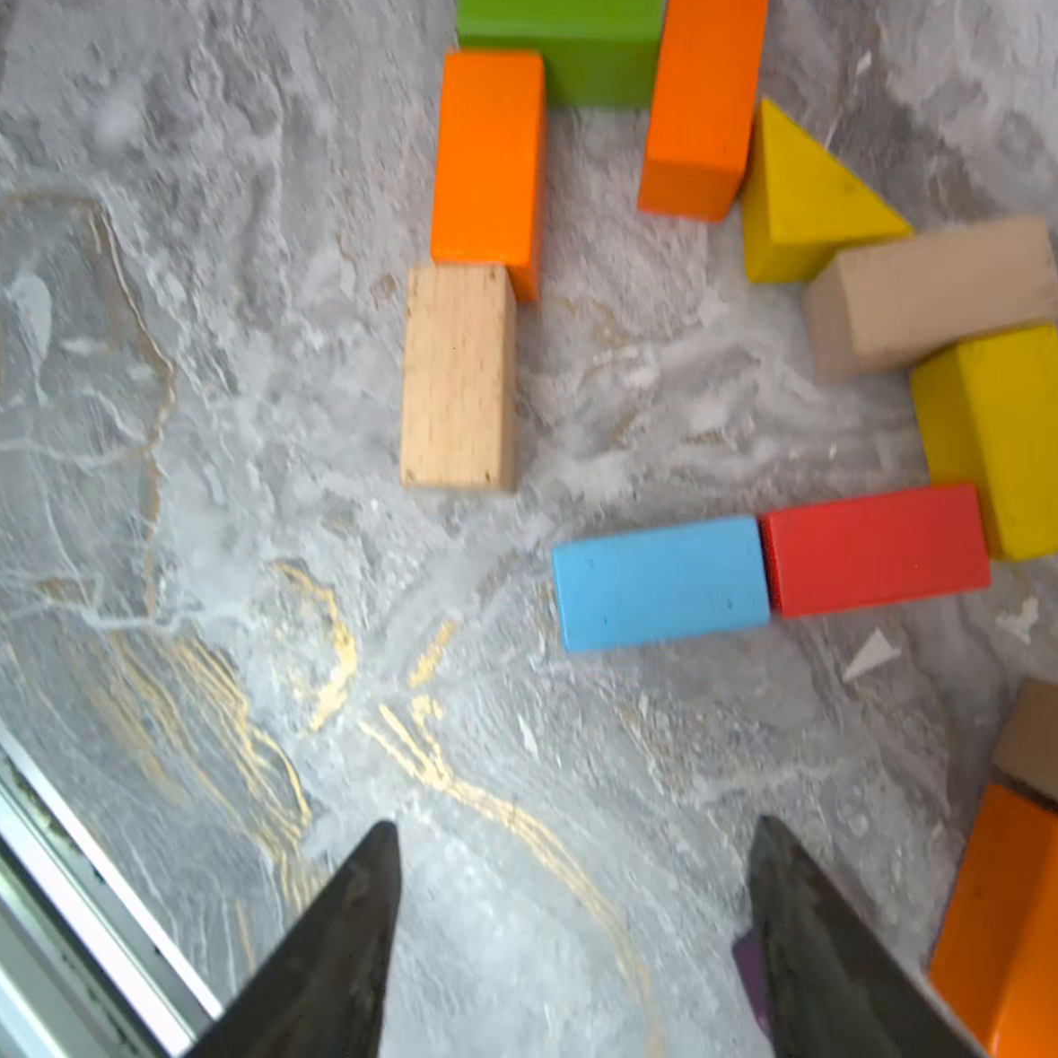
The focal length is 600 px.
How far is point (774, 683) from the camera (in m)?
0.191
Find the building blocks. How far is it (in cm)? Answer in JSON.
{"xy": [876, 549], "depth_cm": 16.5}
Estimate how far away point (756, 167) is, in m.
0.178
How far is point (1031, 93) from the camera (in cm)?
20.1
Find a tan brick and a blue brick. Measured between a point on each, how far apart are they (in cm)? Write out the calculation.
Tan brick: pixel (456, 377), depth: about 17.0 cm
Blue brick: pixel (660, 583), depth: about 16.5 cm
Offset across the image: about 7.8 cm
Depth offset = 17.0 - 16.5 = 0.5 cm
Distance = sqrt(offset across the image^2 + depth offset^2) = sqrt(7.8^2 + 0.5^2) = 7.8 cm
